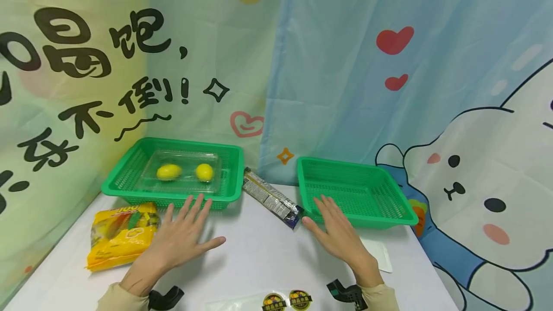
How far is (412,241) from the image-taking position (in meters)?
0.67

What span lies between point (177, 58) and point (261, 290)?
0.66 m

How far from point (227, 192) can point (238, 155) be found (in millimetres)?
139

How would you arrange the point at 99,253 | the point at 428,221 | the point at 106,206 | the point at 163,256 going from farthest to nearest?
the point at 428,221 → the point at 106,206 → the point at 99,253 → the point at 163,256

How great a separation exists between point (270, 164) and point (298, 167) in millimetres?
118

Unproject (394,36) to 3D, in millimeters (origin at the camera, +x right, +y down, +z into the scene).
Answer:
(286, -306, 489)

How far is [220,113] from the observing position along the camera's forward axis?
663mm

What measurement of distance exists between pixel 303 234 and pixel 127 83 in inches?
25.35

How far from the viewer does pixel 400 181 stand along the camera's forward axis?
0.73m

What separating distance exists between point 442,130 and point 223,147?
655 mm

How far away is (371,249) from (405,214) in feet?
0.51

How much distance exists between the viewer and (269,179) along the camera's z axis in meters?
0.82

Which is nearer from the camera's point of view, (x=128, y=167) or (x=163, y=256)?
(x=163, y=256)

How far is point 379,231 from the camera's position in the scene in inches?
27.65

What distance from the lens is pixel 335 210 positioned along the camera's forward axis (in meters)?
0.52

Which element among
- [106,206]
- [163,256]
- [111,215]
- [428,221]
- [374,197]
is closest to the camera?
[163,256]

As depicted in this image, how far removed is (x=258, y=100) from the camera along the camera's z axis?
25.00 inches

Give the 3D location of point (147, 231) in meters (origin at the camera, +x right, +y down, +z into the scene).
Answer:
(-0.284, 0.197, 0.500)

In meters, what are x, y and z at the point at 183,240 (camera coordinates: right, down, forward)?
(-0.165, 0.183, 0.414)

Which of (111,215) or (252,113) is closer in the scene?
(111,215)

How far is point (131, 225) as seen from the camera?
0.50 m

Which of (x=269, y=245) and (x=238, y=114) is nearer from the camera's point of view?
(x=269, y=245)

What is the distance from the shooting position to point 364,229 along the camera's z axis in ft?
2.39
